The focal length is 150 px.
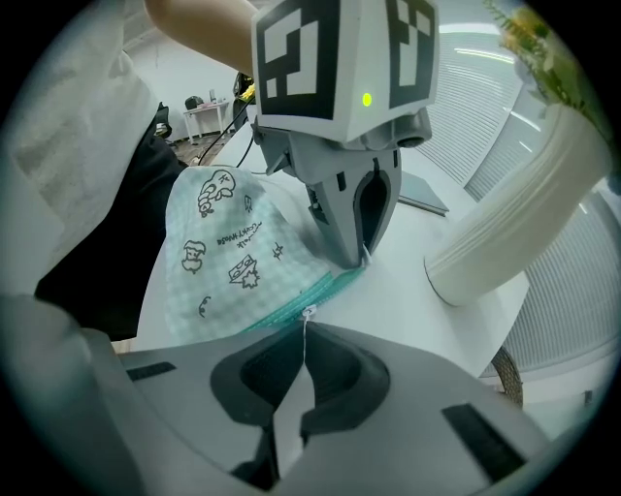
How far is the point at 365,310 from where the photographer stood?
12.7 cm

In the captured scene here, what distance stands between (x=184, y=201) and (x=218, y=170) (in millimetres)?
46

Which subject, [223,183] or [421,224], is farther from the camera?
[421,224]

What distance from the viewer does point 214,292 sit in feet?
0.303

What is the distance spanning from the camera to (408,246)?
183mm

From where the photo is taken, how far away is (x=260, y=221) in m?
0.131

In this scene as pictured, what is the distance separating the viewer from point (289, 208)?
197 millimetres

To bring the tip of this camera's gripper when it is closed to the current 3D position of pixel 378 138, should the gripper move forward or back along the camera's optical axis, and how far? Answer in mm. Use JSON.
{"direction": "back", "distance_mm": 32}

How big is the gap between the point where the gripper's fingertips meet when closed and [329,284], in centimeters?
3.6

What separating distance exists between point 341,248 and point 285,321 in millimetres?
75

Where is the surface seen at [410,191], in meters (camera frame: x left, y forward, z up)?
(-0.221, 0.265, 0.123)

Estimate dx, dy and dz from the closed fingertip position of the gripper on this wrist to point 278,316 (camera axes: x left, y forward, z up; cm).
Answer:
(1.4, -0.8, 0.4)

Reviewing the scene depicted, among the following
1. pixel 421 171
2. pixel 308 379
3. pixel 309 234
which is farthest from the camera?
pixel 421 171

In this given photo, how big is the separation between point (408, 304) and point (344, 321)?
2.97 inches

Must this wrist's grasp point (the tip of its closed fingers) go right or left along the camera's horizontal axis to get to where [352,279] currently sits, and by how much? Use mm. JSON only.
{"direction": "right", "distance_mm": 48}

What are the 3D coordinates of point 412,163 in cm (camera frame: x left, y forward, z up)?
(-41.9, 46.2, 34.1)

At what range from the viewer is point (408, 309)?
0.427 ft

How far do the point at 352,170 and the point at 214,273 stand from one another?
125mm

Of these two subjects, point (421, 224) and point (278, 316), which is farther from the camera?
point (421, 224)

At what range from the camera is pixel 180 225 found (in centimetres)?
11.0

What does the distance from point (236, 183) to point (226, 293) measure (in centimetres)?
9.1

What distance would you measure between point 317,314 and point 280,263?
55 mm

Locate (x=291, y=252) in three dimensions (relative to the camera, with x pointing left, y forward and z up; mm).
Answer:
(14, 125, -3)

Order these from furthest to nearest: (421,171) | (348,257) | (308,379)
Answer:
(421,171)
(348,257)
(308,379)

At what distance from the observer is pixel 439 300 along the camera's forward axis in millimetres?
138

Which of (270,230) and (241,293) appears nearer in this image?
(241,293)

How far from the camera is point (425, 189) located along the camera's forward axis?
0.941ft
